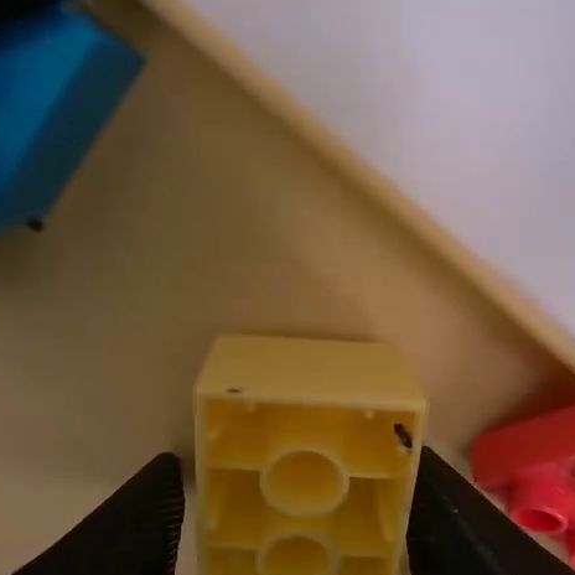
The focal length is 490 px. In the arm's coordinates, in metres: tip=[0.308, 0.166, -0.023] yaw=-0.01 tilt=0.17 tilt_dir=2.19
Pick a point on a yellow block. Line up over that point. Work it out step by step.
Yellow block: at (306, 369)
Spot straight below the gripper: (294, 476)
Offset right in the image ~ 0.003 m
Offset up in the image ~ 0.028 m
Image right, in the arm's axes = (cos(yaw), sin(yaw)) = (cos(-0.01), sin(-0.01)) = (1.000, -0.010)
Image up, in the arm's axes = (-sin(yaw), cos(yaw)) = (0.010, 1.000)
Move = offset right * image right + offset up * image up = 0.003 * (1.000, -0.010) + 0.028 * (0.010, 1.000) = (0.003, 0.028) m
Target = tip + move = (0.308, 0.166) + (0.003, 0.028) = (0.311, 0.194) m
Length of the move = sqrt(0.003**2 + 0.028**2) = 0.028 m
Already lined up (within 0.02 m)? 0.028 >= 0.02, so no
